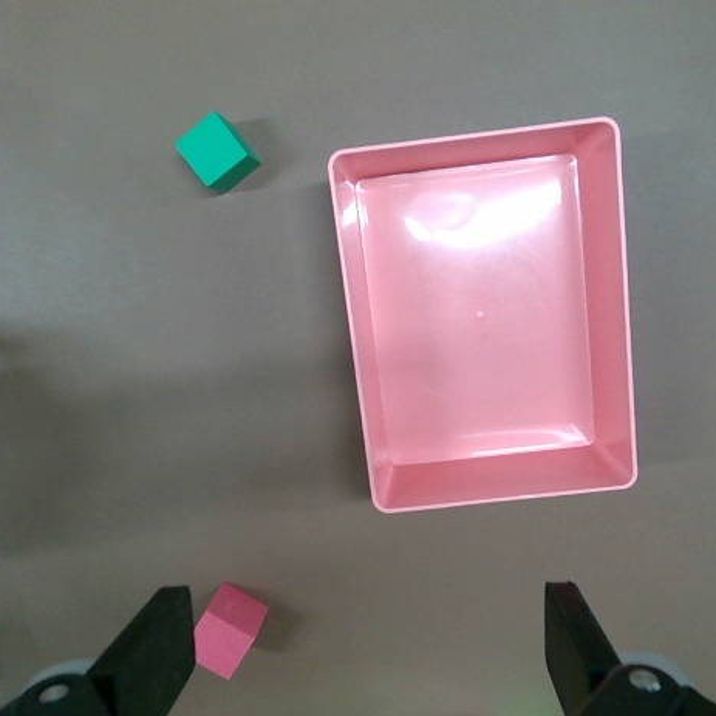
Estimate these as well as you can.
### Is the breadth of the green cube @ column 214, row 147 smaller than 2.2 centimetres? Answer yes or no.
No.

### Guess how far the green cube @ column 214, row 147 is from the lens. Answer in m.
Somewhere near 0.543 metres.

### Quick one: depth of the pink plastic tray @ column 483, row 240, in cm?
About 59.9 centimetres from the camera.

